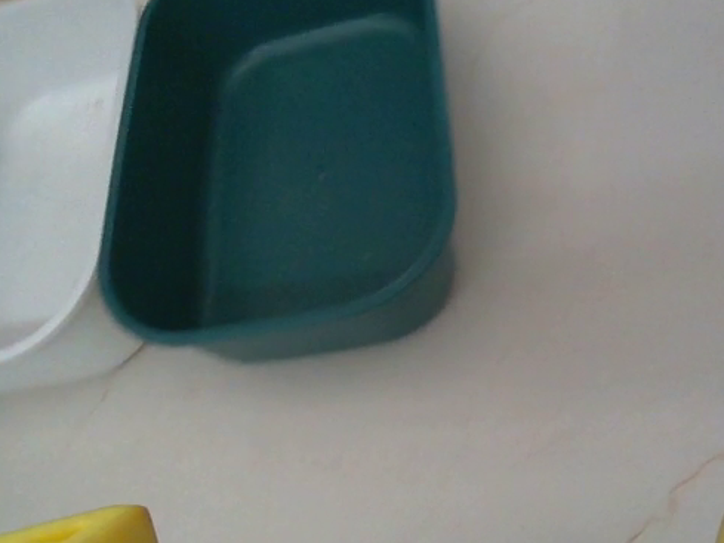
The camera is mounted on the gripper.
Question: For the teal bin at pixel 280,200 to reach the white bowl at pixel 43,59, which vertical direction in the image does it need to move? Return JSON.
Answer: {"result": "up"}

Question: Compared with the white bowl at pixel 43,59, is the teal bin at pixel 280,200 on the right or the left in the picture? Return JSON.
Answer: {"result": "right"}

